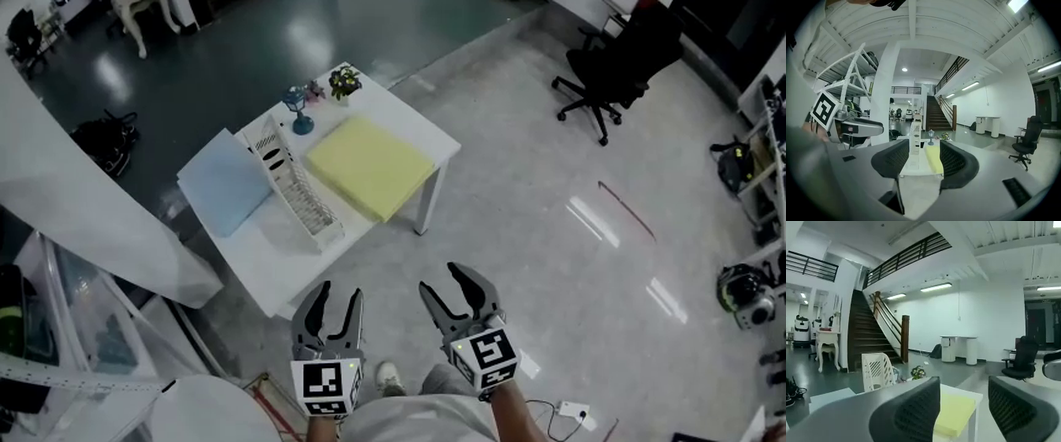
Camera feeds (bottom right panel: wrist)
Do you think the yellow folder at (954, 414) or the spot at (874, 336) is closer to the camera?
(A) the yellow folder at (954, 414)
(B) the spot at (874, 336)
Answer: A
Is it the spot at (923, 331) or the spot at (931, 274) that's closer to the camera?
(A) the spot at (931, 274)
(B) the spot at (923, 331)
Answer: A
Checking: how far is the spot at (1015, 238) from my camera right now?
(A) 131 centimeters
(B) 259 centimeters
(C) 184 centimeters
(D) 364 centimeters
Answer: A
Where along the depth axis is the spot at (934, 271), counting from the camera?
(A) 165 centimeters
(B) 276 centimeters
(C) 461 centimeters
Answer: B
